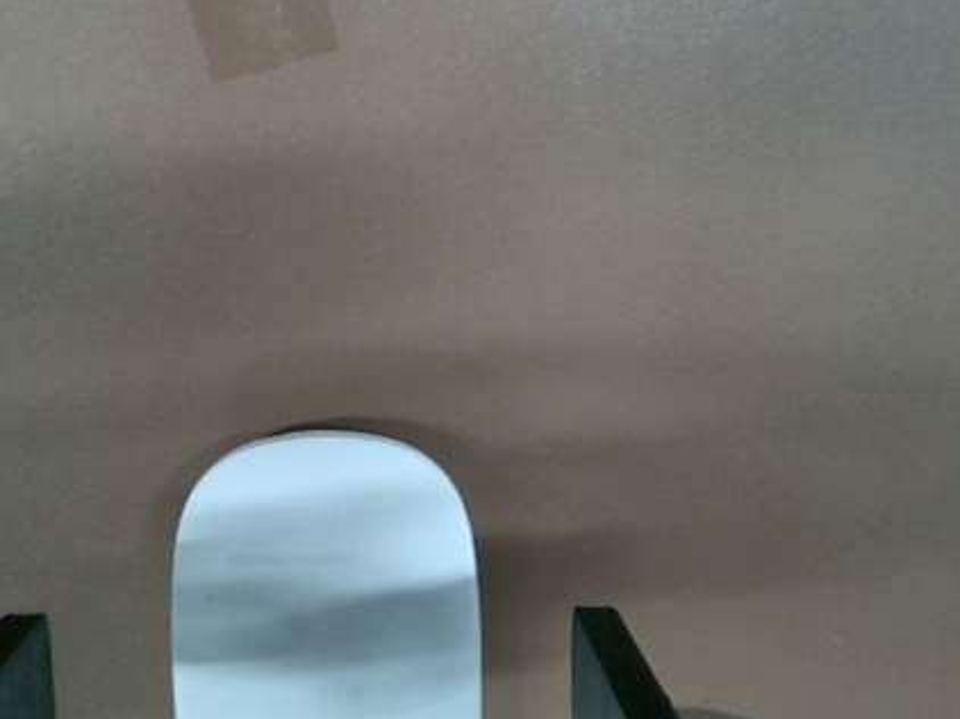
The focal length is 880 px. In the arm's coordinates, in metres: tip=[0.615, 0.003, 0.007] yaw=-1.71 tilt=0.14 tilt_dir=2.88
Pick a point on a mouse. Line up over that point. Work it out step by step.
Mouse: at (324, 638)
Spot straight below the gripper: (316, 619)
Gap right in the picture ≈ 0.002 m
Gap up in the picture ≈ -0.004 m
Picture right, in the arm's axes = (cos(yaw), sin(yaw)) = (cos(-1.71), sin(-1.71)) = (-0.139, -0.990)
Picture up, in the arm's axes = (-sin(yaw), cos(yaw)) = (0.990, -0.139)
Move = gap right × picture right + gap up × picture up = 0.002 × (-0.139, -0.990) + (-0.004) × (0.990, -0.139) = (-0.004, -0.001) m
New position = tip + move = (0.615, 0.003) + (-0.004, -0.001) = (0.611, 0.002) m
Length of the move = √((-0.004)² + (-0.001)²) = 0.004 m
Already lined up (within 0.02 m)? 0.004 < 0.02, so yes
